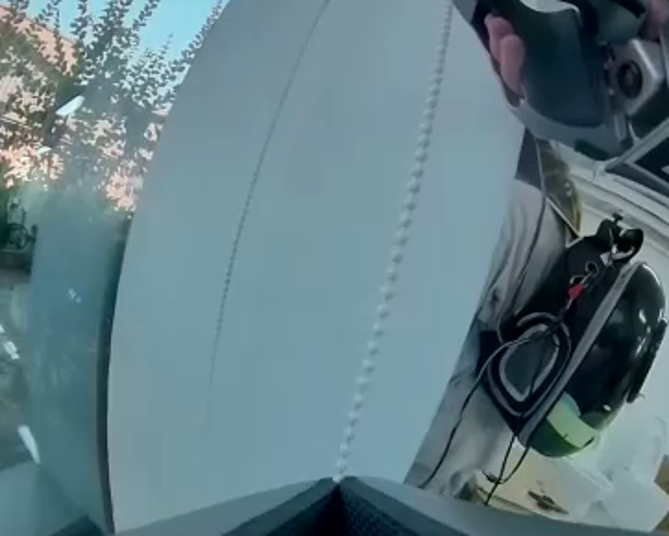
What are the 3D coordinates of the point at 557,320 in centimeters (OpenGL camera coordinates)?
(40.1, -7.3, -42.4)

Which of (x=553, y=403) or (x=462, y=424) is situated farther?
(x=462, y=424)

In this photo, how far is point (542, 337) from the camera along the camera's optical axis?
1.429 feet

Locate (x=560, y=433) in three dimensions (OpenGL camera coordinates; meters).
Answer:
(0.416, -0.269, -0.362)

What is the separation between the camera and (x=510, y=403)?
1.478ft

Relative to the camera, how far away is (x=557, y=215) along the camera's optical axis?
510 mm

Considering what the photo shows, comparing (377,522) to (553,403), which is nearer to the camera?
(377,522)

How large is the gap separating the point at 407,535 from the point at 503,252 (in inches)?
21.95

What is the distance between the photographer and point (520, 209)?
51.6cm

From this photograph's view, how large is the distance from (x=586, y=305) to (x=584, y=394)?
6.07 inches

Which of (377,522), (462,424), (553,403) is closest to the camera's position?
(377,522)

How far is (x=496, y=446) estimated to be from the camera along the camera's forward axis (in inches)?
18.79

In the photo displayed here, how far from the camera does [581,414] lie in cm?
34.7

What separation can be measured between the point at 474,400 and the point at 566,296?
28.2 centimetres

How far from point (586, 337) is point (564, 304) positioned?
0.236 ft

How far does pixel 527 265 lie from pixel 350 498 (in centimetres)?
56.8

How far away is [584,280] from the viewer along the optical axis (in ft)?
1.344

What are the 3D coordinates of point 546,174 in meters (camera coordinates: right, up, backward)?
(0.483, 0.242, -0.579)

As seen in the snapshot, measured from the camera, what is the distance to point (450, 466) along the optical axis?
1.571ft

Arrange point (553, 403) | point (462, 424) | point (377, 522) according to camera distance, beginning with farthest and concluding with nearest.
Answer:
point (462, 424) → point (553, 403) → point (377, 522)

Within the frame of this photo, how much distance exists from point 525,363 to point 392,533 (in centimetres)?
53.1

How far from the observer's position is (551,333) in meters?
0.424
